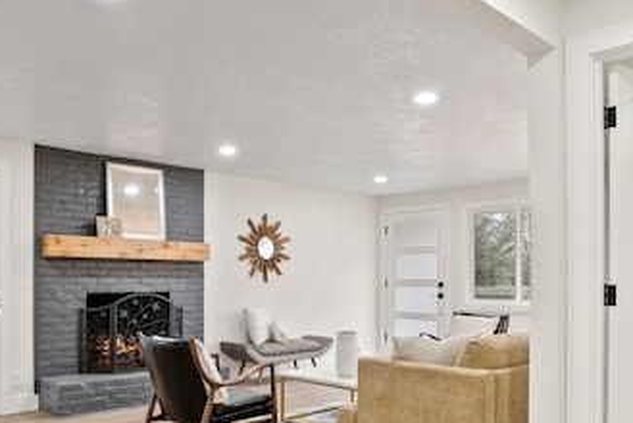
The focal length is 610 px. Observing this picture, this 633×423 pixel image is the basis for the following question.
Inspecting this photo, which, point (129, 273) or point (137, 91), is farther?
point (129, 273)

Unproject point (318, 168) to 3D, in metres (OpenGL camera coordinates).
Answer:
(0.00, 0.43, -6.50)

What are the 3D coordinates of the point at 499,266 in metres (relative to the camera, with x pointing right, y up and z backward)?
(2.17, -0.69, -7.54)

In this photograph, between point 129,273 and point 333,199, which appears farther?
point 333,199

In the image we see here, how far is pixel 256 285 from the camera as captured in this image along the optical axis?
6979 millimetres

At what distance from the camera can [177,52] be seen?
325 cm

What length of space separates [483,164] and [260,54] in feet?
11.8

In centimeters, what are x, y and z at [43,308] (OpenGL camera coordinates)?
(-239, -85, -510)

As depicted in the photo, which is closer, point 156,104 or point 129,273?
point 156,104

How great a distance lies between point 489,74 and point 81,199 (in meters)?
3.64

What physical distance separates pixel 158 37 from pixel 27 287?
9.89 ft

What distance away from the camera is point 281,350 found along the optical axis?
6491mm

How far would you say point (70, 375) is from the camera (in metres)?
5.10

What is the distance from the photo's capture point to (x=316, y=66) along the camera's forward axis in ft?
11.5

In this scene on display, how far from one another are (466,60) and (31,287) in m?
3.89

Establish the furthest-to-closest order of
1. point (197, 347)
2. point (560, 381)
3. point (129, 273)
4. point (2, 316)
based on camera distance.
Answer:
point (129, 273), point (2, 316), point (197, 347), point (560, 381)

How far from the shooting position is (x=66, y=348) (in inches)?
204

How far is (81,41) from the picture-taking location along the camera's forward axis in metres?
3.05

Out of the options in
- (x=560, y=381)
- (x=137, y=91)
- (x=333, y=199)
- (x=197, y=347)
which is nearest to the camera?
(x=560, y=381)

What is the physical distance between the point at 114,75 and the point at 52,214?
86.6 inches

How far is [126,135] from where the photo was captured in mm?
4962

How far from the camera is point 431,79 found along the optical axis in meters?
3.76

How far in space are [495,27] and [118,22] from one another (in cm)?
163
